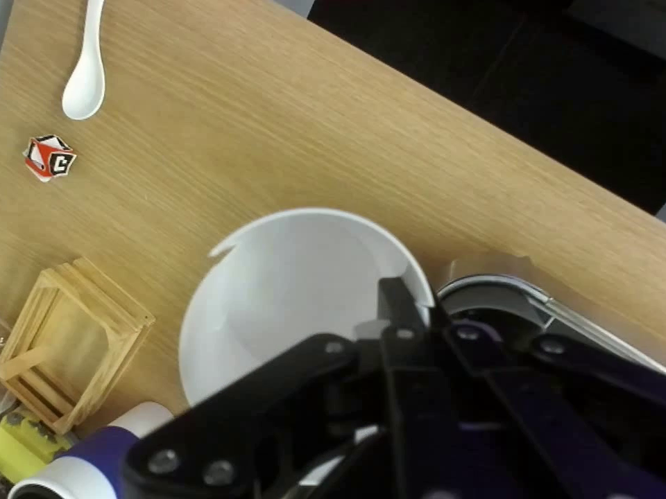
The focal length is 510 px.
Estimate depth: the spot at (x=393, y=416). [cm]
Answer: 9.0cm, roughly.
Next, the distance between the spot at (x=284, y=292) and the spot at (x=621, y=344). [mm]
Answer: Somewhere around 227mm.
